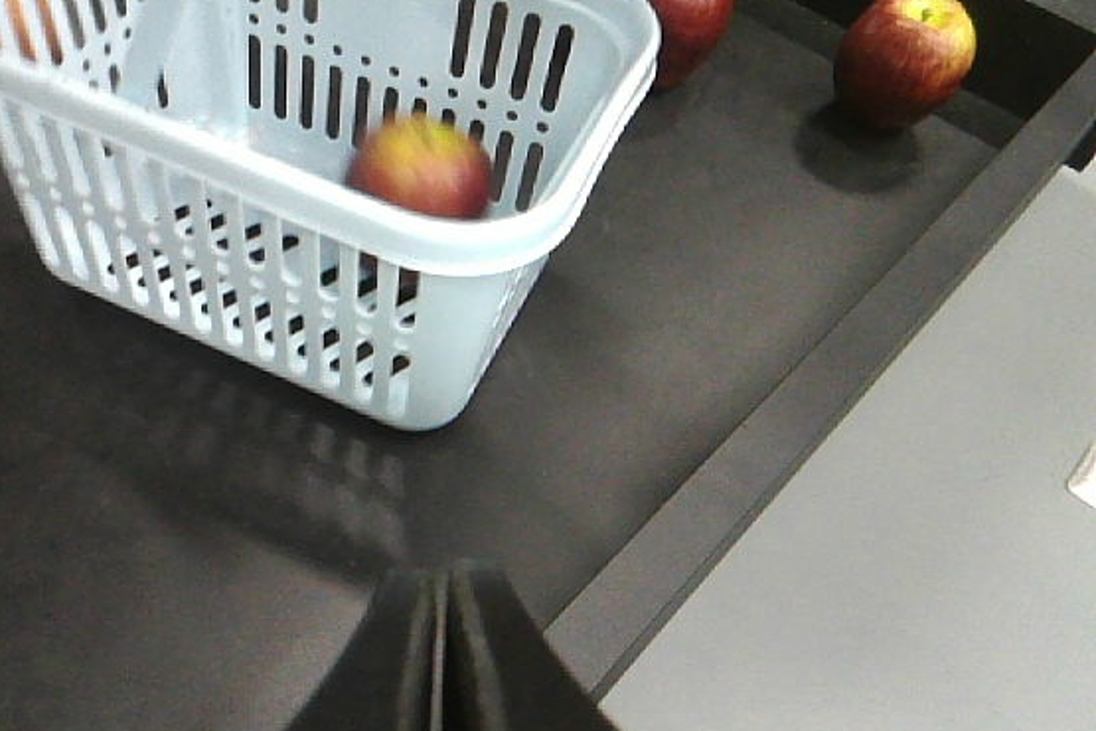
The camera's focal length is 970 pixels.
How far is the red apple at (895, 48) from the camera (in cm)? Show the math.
True size ≈ 7.2 cm
Endpoints: (861, 14), (947, 100)
Apparent size = √((947 − 861)² + (100 − 14)²) = 122 px
Depth = focal length × true size ÷ apparent size = 970 × 7.2 ÷ 122 = 57.2 cm
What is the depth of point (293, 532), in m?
0.421
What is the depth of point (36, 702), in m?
0.367
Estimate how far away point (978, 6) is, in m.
0.633
